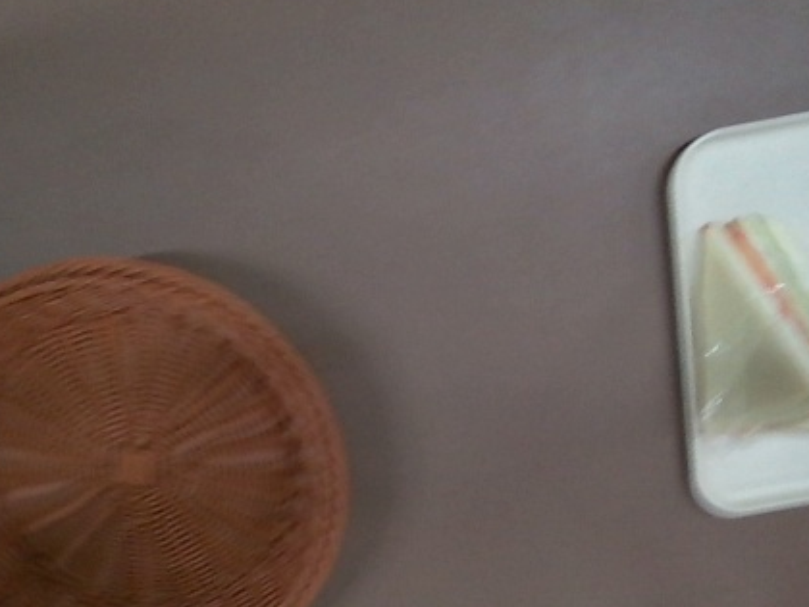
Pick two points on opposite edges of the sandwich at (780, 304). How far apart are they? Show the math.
Physical size ≈ 14.2 cm
Opposite edges: (775, 224), (790, 431)
Size in the image = sqrt((790 - 775)^2 + (431 - 224)^2) = 208 px
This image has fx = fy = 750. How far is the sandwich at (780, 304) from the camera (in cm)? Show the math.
Distance = focal length * physical size / size in the image = 750 * 14.2 / 208 = 51.2 cm
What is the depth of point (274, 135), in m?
0.47
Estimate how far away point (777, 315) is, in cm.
49.9
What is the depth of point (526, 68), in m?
0.46
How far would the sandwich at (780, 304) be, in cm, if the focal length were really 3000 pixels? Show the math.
Distance = focal length * physical size / size in the image = 3000 * 14.2 / 208 = 204.8 cm
